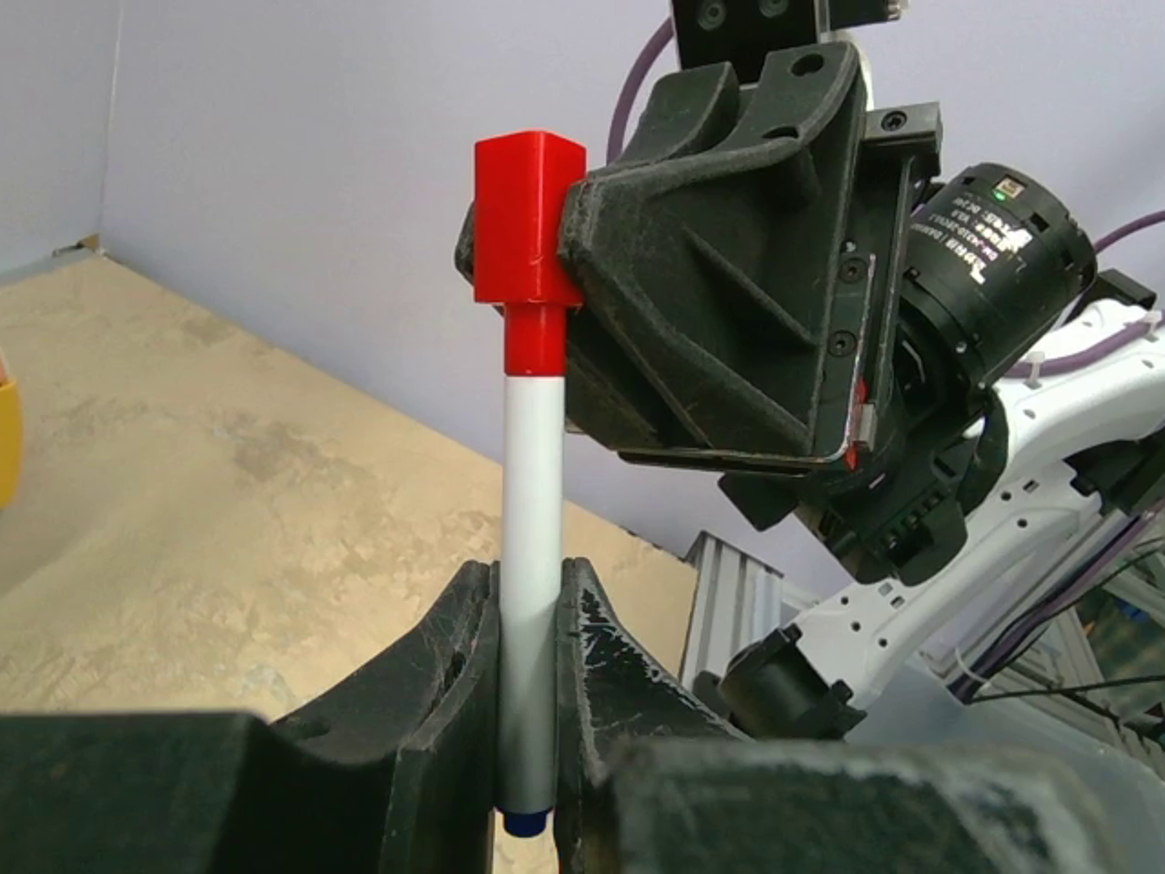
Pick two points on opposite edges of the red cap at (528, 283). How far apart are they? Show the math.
True size ≈ 3.3 cm
Edge pixels: (527, 374), (530, 132)
Size in pixels = √((530 - 527)² + (374 - 132)²) = 242 px
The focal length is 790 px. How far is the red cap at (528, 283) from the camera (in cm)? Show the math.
Depth = focal length × true size / size in pixels = 790 × 3.3 / 242 = 10.8 cm
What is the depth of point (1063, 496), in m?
0.44
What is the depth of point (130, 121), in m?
0.78
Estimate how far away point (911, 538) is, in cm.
28.6
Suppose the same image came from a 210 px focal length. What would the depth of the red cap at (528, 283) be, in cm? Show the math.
Depth = focal length × true size / size in pixels = 210 × 3.3 / 242 = 2.9 cm
